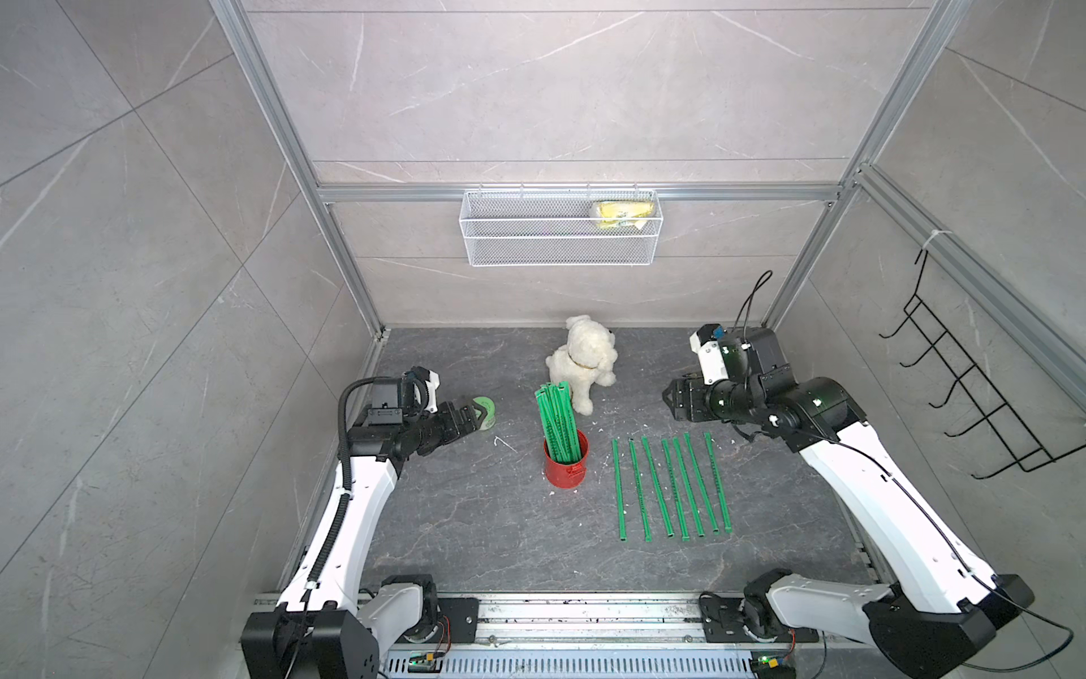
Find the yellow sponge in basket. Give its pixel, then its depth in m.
(610, 214), 0.870 m
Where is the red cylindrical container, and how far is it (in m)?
(564, 476), 0.850 m
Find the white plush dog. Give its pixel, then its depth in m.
(587, 360), 0.942 m
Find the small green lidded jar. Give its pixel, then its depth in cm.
(486, 402), 100.4 cm
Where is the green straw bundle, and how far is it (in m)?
(555, 399), 0.843 m
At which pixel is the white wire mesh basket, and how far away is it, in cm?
(616, 227), 90.9 cm
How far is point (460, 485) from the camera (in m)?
0.922
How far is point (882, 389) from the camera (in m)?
0.872
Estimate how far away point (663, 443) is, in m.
0.982
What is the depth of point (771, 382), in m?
0.508
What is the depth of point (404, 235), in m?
1.038
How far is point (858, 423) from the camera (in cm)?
45.0
